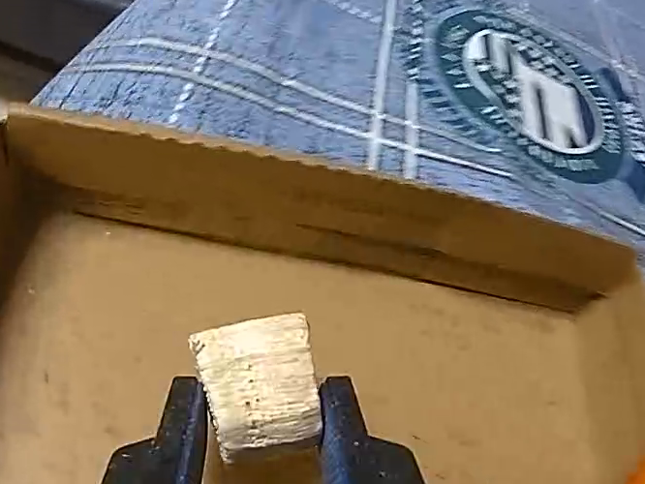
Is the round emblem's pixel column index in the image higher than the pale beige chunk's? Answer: Yes
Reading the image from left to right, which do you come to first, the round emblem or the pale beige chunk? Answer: The pale beige chunk
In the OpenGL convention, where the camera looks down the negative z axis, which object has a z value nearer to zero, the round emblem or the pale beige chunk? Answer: The pale beige chunk
